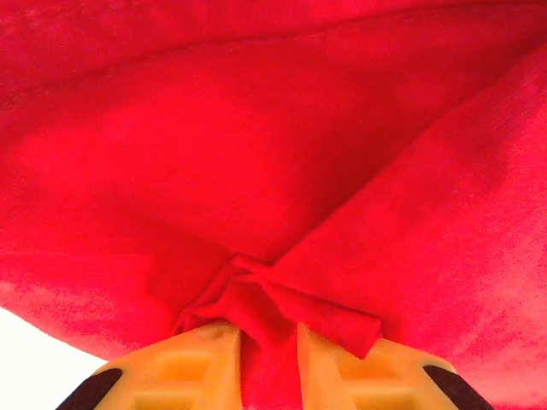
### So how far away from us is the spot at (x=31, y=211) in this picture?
Approx. 7.9 centimeters

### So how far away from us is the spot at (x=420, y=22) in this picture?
Approx. 6.9 centimeters

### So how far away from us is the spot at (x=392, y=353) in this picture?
Approx. 6.8 centimeters

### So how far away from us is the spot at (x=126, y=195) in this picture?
Approx. 7.9 centimeters

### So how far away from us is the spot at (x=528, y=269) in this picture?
Approx. 8.9 centimeters

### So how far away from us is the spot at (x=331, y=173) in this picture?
Approx. 7.9 centimeters

